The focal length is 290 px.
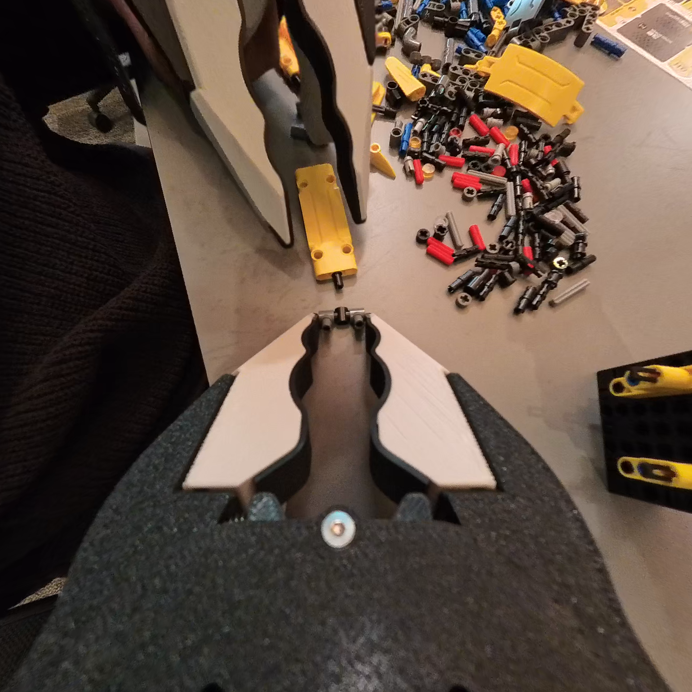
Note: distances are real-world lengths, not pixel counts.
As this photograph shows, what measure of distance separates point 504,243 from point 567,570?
15.2 cm

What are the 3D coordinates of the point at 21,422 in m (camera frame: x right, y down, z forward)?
(-0.166, 0.039, 0.148)

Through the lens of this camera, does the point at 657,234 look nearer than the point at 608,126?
Yes

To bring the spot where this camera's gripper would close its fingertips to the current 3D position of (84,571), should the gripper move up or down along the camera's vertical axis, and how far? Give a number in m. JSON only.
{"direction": "down", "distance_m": 0.053}

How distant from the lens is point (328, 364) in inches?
5.91

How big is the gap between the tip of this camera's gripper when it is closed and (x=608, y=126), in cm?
21.6

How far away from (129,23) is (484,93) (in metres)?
0.207

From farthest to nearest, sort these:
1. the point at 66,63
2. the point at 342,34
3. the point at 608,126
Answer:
the point at 66,63 > the point at 608,126 > the point at 342,34

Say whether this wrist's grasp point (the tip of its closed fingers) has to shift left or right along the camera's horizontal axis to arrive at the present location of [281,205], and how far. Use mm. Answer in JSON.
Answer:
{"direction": "left", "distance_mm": 29}

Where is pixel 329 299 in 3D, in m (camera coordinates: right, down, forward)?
(-0.009, -0.026, 0.160)

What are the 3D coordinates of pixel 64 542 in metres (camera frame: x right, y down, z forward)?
(-0.195, 0.136, 0.202)

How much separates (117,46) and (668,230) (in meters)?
0.386

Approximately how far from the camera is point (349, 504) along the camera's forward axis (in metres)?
0.132

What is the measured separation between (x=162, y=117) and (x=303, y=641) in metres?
0.279

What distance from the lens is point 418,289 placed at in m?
0.160

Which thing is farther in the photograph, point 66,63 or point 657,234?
point 66,63

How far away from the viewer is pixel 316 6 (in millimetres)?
116

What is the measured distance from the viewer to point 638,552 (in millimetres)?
125

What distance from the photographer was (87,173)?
0.841 ft

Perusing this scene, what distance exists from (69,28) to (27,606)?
42.3 centimetres

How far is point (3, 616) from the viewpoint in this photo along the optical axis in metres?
0.196

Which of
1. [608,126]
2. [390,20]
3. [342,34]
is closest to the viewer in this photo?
[342,34]

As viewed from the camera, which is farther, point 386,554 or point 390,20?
point 390,20

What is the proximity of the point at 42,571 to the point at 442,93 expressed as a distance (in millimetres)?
419

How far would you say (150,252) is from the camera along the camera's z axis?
0.710 feet

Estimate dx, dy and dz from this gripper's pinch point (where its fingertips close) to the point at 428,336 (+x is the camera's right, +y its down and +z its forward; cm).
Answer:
(4.3, 1.0, 0.1)

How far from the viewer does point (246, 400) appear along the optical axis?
3.33 inches
